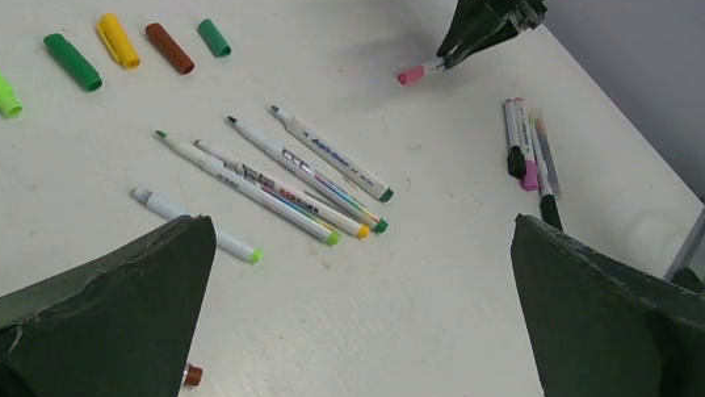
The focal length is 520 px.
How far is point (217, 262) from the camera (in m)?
0.298
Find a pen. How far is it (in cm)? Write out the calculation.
Position in the image: (191, 153)
Edge pixels: (156, 131), (336, 241)
Size in the image = sqrt((336 - 156)**2 + (241 - 131)**2) = 211 px
Actual size ~ 13.4 cm
Depth = focal length * actual size / size in the image = 520 * 13.4 / 211 = 33.0 cm
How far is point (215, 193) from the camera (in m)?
0.323
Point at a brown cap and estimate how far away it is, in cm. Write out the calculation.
Position in the image: (155, 34)
Edge pixels: (148, 25), (189, 71)
Size in the image = sqrt((189 - 148)**2 + (71 - 25)**2) = 62 px
Actual size ~ 4.5 cm
Depth = focal length * actual size / size in the image = 520 * 4.5 / 62 = 37.7 cm
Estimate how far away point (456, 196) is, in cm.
43.3
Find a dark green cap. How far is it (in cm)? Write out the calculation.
Position in the image: (64, 54)
Edge pixels: (48, 35), (98, 88)
Size in the image = sqrt((98 - 48)**2 + (88 - 35)**2) = 73 px
Actual size ~ 4.5 cm
Depth = focal length * actual size / size in the image = 520 * 4.5 / 73 = 32.1 cm
